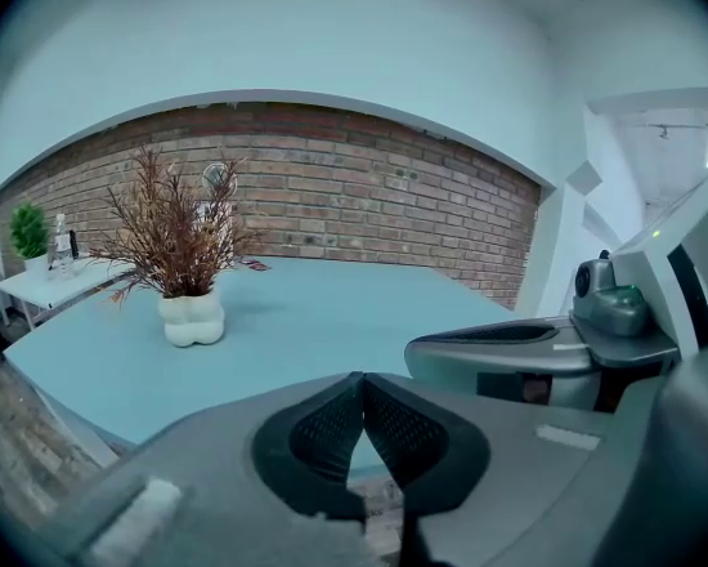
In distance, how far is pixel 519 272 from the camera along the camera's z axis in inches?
44.72

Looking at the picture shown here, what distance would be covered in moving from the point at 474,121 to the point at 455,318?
916 millimetres

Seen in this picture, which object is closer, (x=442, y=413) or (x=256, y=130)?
(x=442, y=413)

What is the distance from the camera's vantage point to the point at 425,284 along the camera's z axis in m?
0.659

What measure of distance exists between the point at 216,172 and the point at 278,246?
0.381m

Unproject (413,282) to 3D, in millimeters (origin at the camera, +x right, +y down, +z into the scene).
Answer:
(210, -2, 662)

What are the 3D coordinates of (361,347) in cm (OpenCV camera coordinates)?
(1.1, 10.1, 29.7)

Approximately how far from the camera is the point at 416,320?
0.400 meters

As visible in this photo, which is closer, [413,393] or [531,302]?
[413,393]

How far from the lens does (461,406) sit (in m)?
0.064

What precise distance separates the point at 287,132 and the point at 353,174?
1.093 feet

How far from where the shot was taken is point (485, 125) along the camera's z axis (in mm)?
658

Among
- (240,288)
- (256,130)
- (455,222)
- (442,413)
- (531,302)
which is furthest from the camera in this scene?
(531,302)

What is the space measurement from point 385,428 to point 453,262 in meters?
1.073

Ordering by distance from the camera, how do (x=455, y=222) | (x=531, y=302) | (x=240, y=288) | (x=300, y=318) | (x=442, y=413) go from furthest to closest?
(x=531, y=302) → (x=455, y=222) → (x=240, y=288) → (x=300, y=318) → (x=442, y=413)

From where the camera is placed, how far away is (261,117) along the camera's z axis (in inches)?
24.30

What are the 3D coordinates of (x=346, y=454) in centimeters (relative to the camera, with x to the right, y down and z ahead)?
(-0.4, 9.3, 8.6)

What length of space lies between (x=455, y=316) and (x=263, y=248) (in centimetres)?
77.0

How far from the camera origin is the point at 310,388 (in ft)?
0.279

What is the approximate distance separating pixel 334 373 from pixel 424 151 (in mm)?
985

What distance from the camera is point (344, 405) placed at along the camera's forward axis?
85 millimetres

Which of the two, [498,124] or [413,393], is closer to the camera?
[413,393]

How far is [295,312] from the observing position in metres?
0.376
